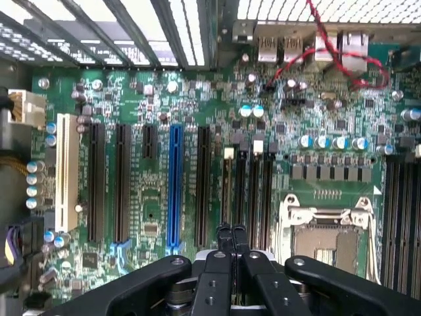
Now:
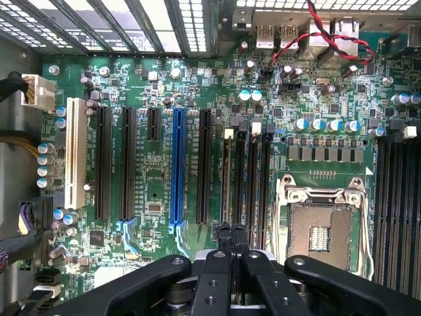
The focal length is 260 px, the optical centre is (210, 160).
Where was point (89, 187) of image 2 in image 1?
[81, 208]
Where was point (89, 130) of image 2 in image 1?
[81, 146]
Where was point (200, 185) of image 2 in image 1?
[199, 205]
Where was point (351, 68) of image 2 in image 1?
[359, 81]
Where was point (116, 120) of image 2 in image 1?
[109, 137]
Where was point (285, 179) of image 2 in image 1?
[288, 199]
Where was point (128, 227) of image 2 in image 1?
[123, 250]
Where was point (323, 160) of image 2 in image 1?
[329, 180]
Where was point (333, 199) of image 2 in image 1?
[339, 220]
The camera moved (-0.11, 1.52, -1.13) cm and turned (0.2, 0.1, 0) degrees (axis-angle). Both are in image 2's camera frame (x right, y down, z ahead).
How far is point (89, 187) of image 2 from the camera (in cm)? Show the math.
In image 1: (81, 208)
Lens distortion: small
Without the rotation = (81, 208) rotated by (-0.2, -0.1, 0) degrees = (80, 209)
Disparity in y = 209 − 187 = 22 px
Pixels from centre = 209 − 160 = 49 px
Depth = (focal length × move down − pixels from centre × move ahead) / disparity = (260 × 1.52 − 49 × (-1.13)) / 22 = (395.2 − (-55.37)) / 22 = 450.57 / 22 = 20.5 cm
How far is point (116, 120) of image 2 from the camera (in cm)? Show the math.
In image 1: (109, 137)
Lens distortion: small
Without the rotation = (109, 137) rotated by (-0.2, -0.1, 0) degrees = (109, 138)
Disparity in y = 138 − 120 = 18 px
Pixels from centre = 138 − 160 = -22 px
Depth = (focal length × move down − pixels from centre × move ahead) / disparity = (260 × 1.52 − (-22) × (-1.13)) / 18 = (395.2 − 24.86) / 18 = 370.34 / 18 = 20.6 cm
